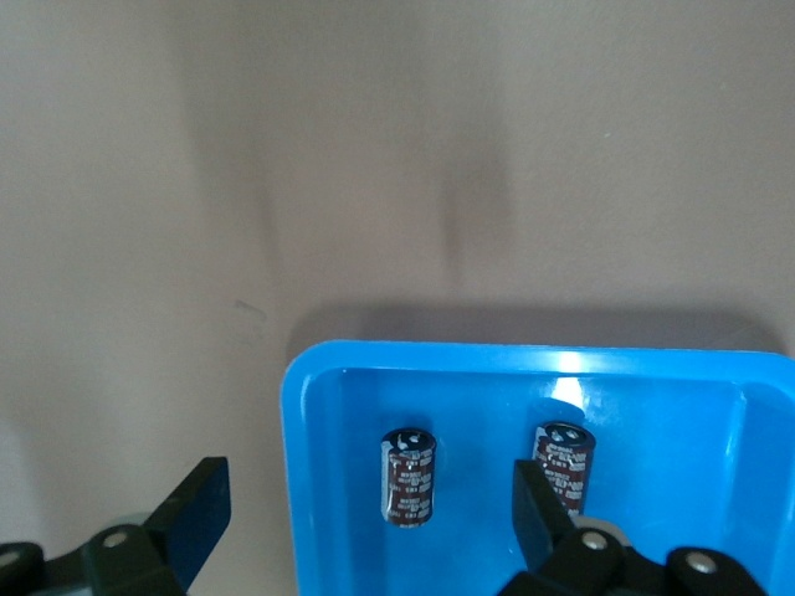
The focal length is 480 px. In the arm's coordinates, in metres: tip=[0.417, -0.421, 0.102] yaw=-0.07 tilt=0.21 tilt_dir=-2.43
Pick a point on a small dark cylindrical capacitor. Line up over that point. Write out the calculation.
Small dark cylindrical capacitor: pixel (406, 447)
Going straight down, the gripper lands at: (411, 369)
Gap right in the image ≈ -0.001 m
Gap up in the image ≈ -0.035 m
Image right, in the arm's axes = (cos(yaw), sin(yaw)) = (cos(-0.07), sin(-0.07)) = (0.998, -0.070)
Image up, in the arm's axes = (-sin(yaw), cos(yaw)) = (0.070, 0.998)
Move = gap right * image right + gap up * image up = -0.001 * (0.998, -0.070) + (-0.035) * (0.070, 0.998) = (-0.003, -0.035) m
Target = tip + move = (0.417, -0.421) + (-0.003, -0.035) = (0.414, -0.456) m
Distance to move = sqrt((-0.003)^2 + (-0.035)^2) = 0.035 m
Already lined up (within 0.02 m)? 0.035 >= 0.02, so no
